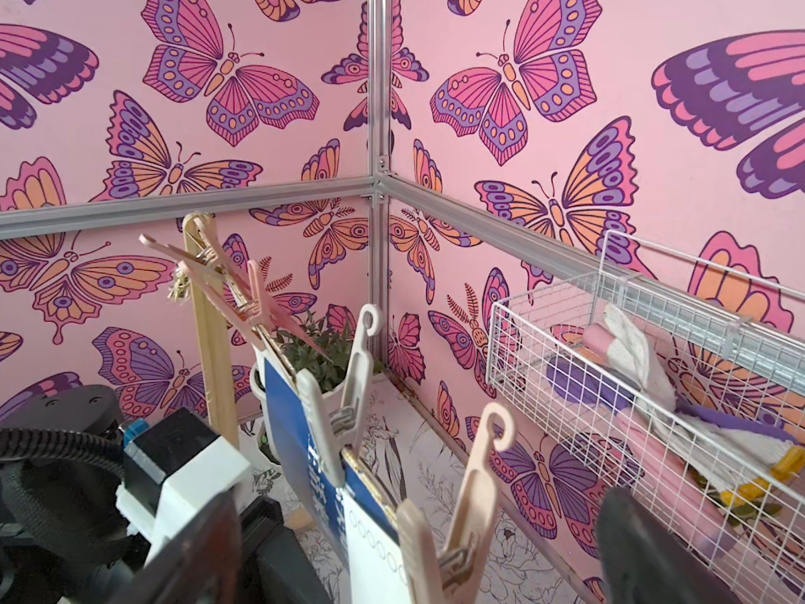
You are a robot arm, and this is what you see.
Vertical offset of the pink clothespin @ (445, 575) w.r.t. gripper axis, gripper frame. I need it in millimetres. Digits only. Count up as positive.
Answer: -58
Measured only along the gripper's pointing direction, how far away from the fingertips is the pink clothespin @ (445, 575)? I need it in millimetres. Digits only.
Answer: 23
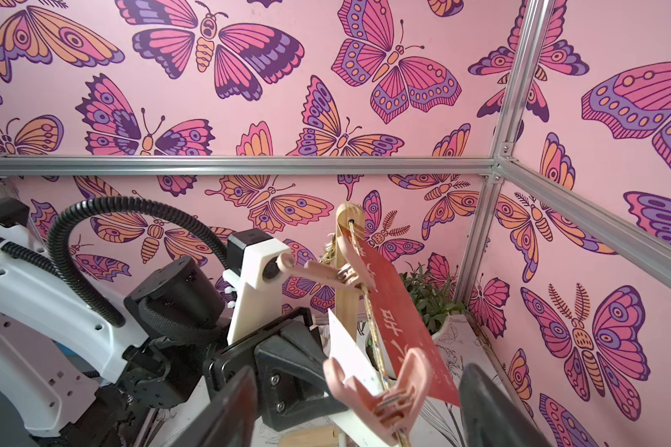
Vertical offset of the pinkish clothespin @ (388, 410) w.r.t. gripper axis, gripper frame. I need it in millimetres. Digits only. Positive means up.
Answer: -36
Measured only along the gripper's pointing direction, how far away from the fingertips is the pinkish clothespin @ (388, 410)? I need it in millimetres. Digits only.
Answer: 14
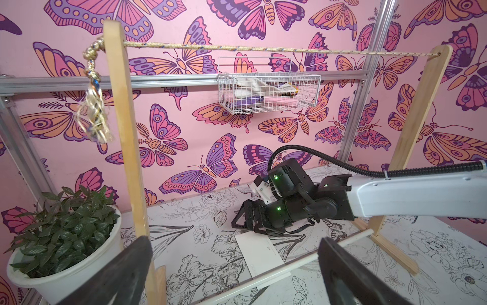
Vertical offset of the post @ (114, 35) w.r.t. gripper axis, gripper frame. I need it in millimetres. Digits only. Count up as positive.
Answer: +102
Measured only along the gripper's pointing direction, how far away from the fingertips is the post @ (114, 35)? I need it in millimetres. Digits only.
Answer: 94
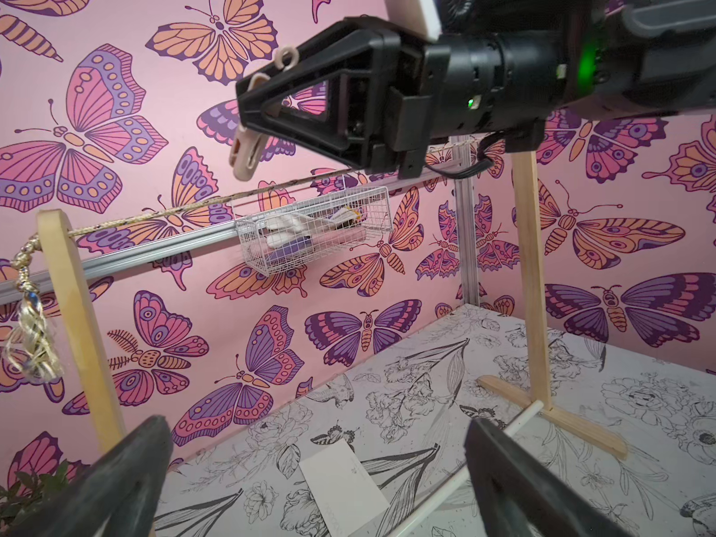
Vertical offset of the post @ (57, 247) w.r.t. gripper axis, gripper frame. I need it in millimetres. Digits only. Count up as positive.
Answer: +13
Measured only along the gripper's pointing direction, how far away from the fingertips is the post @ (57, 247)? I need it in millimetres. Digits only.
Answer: 106
